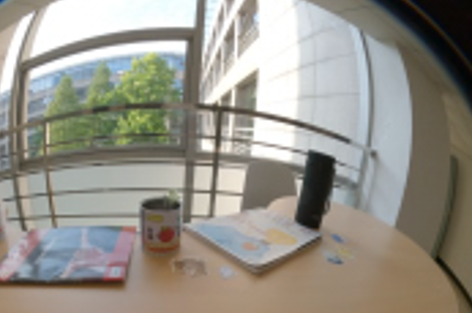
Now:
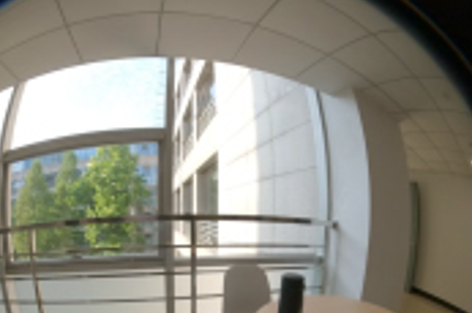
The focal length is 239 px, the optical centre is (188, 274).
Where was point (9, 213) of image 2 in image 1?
[25, 115]
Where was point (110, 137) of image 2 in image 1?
[135, 35]
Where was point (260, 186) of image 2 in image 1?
[299, 104]
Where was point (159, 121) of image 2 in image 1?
[189, 21]
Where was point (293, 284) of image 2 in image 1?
[321, 160]
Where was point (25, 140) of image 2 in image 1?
[45, 48]
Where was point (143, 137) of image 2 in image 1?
[170, 35]
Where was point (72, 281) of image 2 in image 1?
[85, 170]
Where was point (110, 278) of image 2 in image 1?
[125, 167]
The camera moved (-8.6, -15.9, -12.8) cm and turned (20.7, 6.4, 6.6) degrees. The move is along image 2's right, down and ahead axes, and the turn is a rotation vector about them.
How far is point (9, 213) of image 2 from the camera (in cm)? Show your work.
Same point in image 1: (25, 115)
Lens distortion: too large to triangulate
Estimated depth ≈ 161.5 cm
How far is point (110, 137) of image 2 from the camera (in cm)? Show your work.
Same point in image 1: (135, 35)
Lens distortion: too large to triangulate
Estimated depth ≈ 160.1 cm
